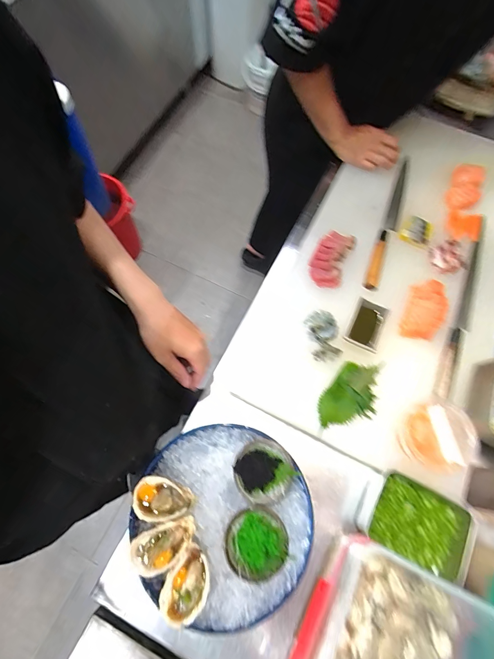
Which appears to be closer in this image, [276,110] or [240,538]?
[240,538]

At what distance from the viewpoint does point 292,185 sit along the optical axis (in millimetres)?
1006

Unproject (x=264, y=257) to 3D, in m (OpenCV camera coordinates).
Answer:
(0.080, -0.331, 1.466)

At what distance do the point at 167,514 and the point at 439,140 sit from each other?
921 mm

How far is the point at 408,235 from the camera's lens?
2.053 feet

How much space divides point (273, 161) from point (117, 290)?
32.24 inches

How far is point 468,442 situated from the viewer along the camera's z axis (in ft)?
1.434

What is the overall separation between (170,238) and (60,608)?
60.42 inches

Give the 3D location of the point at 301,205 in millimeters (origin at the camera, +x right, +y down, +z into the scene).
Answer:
(178, -405, 1036)

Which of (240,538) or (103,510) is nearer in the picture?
(240,538)

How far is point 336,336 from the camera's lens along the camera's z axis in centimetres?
54.0

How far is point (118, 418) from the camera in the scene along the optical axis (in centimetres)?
38.7

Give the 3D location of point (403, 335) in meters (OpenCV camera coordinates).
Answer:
(0.277, 0.011, 0.563)

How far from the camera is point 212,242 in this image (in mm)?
1581

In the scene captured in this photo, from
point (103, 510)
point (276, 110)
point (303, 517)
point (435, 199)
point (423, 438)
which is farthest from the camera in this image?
point (103, 510)

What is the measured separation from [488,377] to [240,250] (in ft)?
3.930

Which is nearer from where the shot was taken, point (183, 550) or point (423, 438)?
point (183, 550)

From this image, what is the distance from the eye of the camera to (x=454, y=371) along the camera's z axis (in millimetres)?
538

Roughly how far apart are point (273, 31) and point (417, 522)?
31.71 inches

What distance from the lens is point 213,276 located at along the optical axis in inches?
60.61

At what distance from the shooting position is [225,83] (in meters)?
1.843

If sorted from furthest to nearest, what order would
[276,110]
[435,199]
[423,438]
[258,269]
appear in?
[258,269]
[276,110]
[435,199]
[423,438]

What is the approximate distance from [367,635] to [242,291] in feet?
4.213
